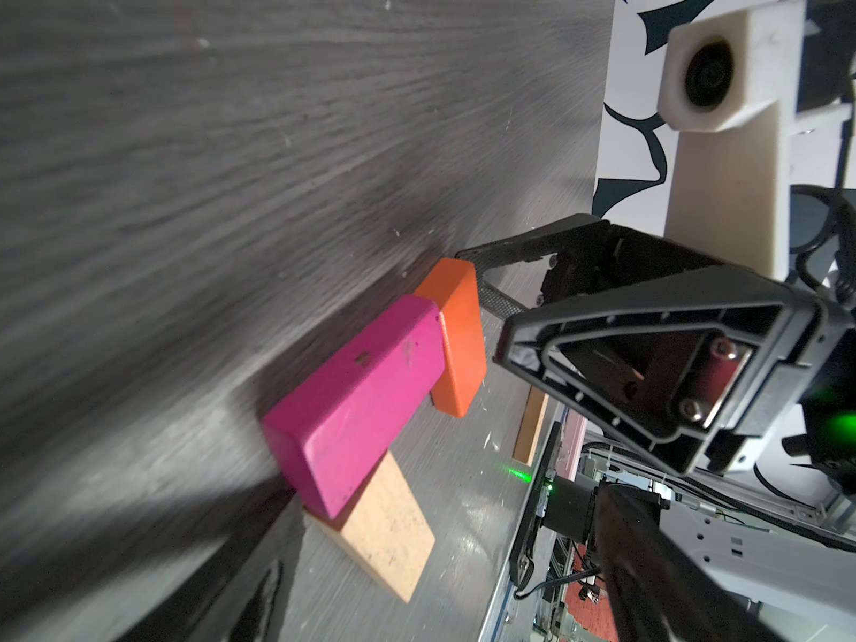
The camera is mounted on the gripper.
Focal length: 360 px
fingers to the orange block @ [450, 284] forward along the approach axis (inches) = 2
the magenta block @ [332, 426] vertical alignment error from the gripper axis, hand camera (inches) = up: 1
the magenta block @ [332, 426] L/R of the fingertips = left
gap fingertips the tan block @ [382, 531] (inches) = 1
